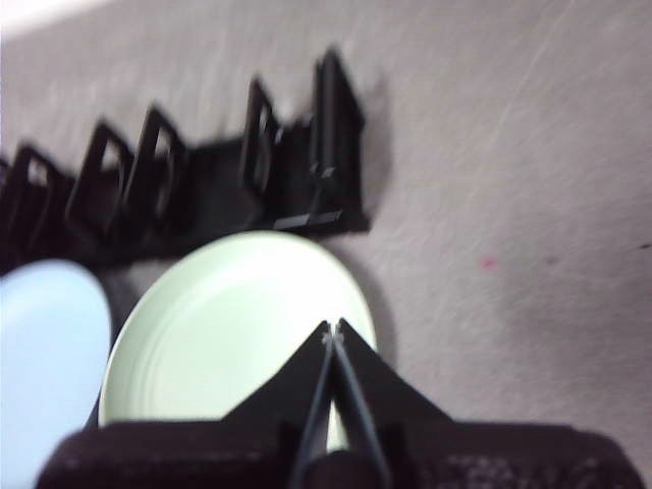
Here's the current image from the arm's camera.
- Is it the case that the plate rack at (x=325, y=132) is closer to the camera than the surface at (x=162, y=340)?
[A] Yes [B] No
- [A]
- Camera distance of the green plate at (x=235, y=326)?
[A] 67.2 cm [B] 34.8 cm
- [B]
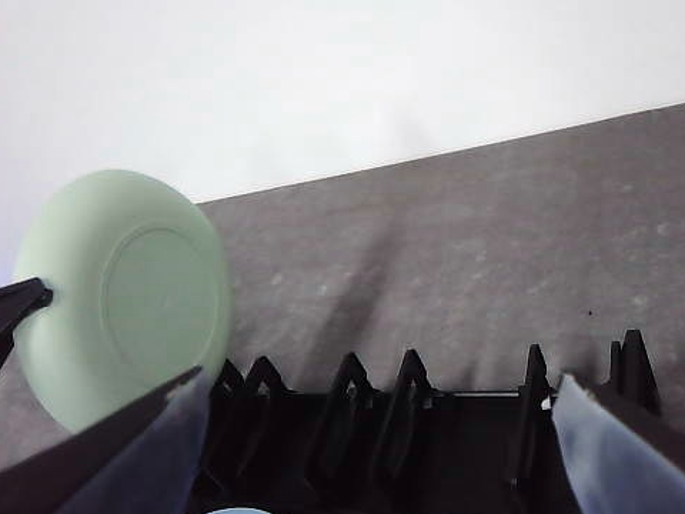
- Is it the case that the green plate at (x=132, y=291) is closer to the camera than the surface at (x=641, y=473)?
[A] No [B] Yes
- [A]
- Camera distance of the surface at (x=274, y=351)?
[A] 155.2 cm [B] 67.6 cm [C] 102.4 cm [D] 44.6 cm
- [B]
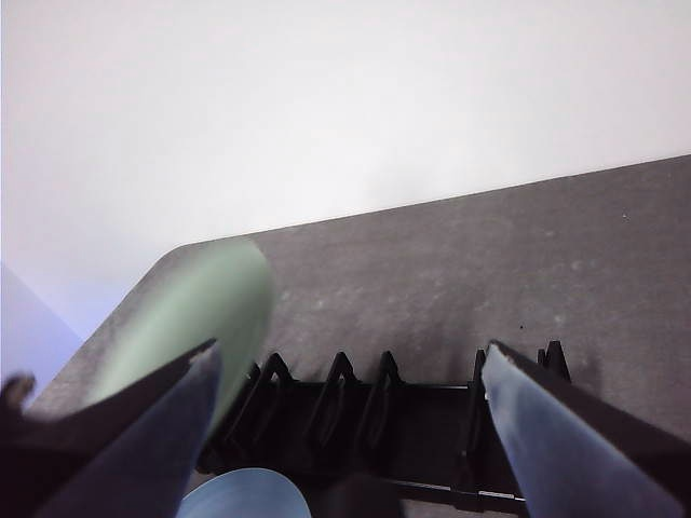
- Is it the case that the green plate at (x=205, y=308) is closer to the camera than the surface at (x=568, y=254)?
[A] No [B] Yes
- [B]
- Camera distance of the surface at (x=574, y=195)?
[A] 67.7 cm [B] 31.8 cm [C] 46.4 cm
- [A]
